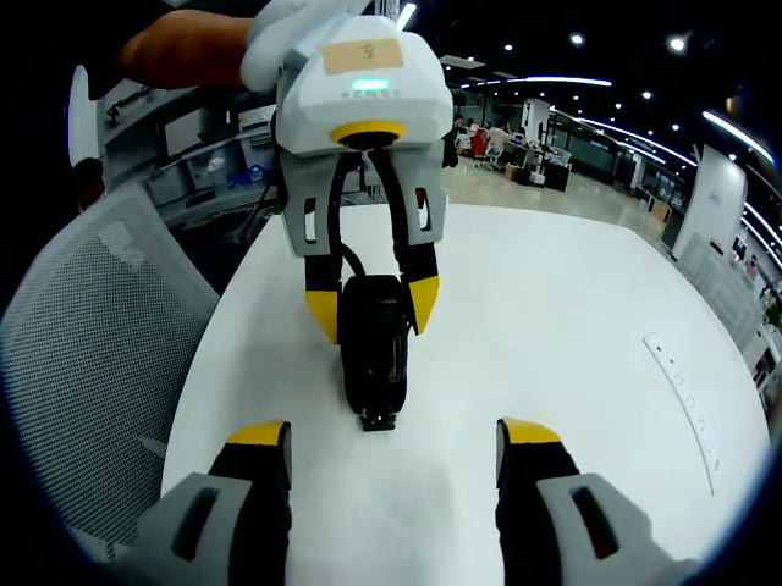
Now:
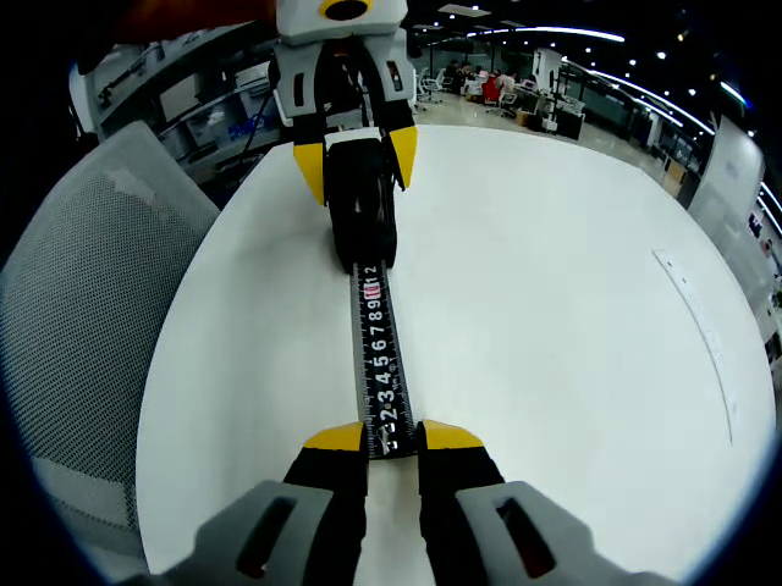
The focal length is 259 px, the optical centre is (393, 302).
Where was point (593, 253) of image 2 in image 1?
[586, 359]
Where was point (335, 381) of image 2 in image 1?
[355, 510]
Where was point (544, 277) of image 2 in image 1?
[540, 399]
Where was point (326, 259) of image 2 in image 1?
[334, 391]
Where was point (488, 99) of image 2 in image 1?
[476, 153]
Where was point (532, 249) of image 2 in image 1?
[530, 368]
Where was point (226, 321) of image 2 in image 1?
hidden
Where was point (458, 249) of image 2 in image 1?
[462, 377]
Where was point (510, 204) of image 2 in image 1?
[510, 313]
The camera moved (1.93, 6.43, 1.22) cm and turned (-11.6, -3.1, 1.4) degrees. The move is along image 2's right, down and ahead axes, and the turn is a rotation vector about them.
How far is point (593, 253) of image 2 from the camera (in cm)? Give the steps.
Match in image 1: (586, 359)
Lens distortion: too large to triangulate
Depth by eye ≈ 20.7 cm
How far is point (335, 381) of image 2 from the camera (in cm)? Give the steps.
Match in image 1: (355, 510)
Lens distortion: too large to triangulate
Depth by eye ≈ 14.3 cm
